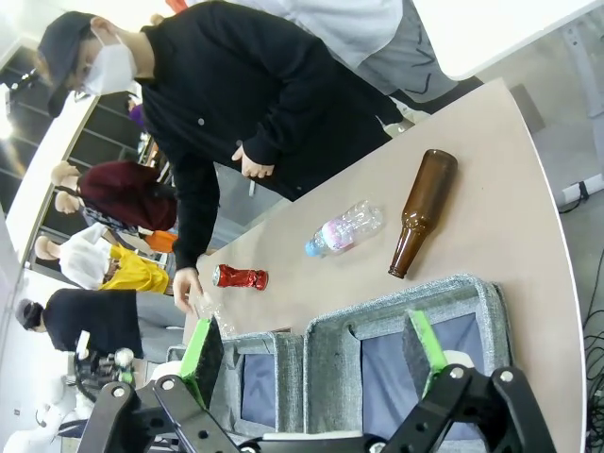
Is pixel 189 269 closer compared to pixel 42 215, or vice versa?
pixel 189 269

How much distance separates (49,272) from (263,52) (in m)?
5.920

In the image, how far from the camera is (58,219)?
200.43 inches

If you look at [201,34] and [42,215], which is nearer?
[201,34]

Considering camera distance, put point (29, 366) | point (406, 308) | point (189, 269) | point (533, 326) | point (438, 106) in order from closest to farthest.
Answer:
point (533, 326)
point (406, 308)
point (189, 269)
point (438, 106)
point (29, 366)

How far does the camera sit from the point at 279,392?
52.5cm

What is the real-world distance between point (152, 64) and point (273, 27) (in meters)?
0.279

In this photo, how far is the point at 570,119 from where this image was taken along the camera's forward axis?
44.08 inches

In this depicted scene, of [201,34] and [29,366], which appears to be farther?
[29,366]

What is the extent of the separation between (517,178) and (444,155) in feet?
0.382

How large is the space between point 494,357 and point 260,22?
2.234 feet

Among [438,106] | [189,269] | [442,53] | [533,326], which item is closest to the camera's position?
[533,326]

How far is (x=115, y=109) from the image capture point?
216.76 inches

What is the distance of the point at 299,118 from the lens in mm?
696

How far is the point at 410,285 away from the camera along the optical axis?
0.497 meters

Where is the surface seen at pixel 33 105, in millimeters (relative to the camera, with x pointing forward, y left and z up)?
(4419, 4779, 2314)

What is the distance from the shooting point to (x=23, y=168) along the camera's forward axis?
14.870ft

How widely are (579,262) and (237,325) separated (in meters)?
1.224

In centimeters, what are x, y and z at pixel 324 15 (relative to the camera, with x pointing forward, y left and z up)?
(77.2, -5.6, 57.8)

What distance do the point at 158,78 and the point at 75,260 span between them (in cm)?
206.2

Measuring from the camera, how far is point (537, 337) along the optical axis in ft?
1.047

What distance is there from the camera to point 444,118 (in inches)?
21.02

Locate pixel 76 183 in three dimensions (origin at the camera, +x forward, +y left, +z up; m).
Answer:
(1.838, 1.437, 0.331)
